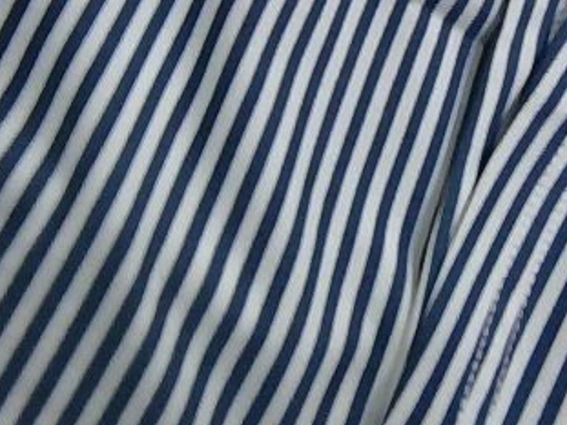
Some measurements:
### Could you check if point (287,230) is closer to the camera than 14 inches? Format: JSON
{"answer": true}

### the camera and point (411,93) less than 3 inches apart? Format: JSON
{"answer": false}

### Based on this photo, what's the distance between point (546,347) and point (174,44) (inches)? A rough figure will do. Format: JSON
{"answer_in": 4}

### Estimate the real-world distance between point (411,93) and point (471,190). [inches] A rough figure will do. Format: JSON
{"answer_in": 1}

### Find the depth of point (174,44). [inches] A rough figure will do. Format: JSON
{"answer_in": 7}

### How far from the camera would you say point (546,347) is (inches)? A rough figure will do. Format: JSON
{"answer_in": 7}

### What's the depth to point (564,331) (inches)? A rough figure will do. Format: JSON
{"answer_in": 7}

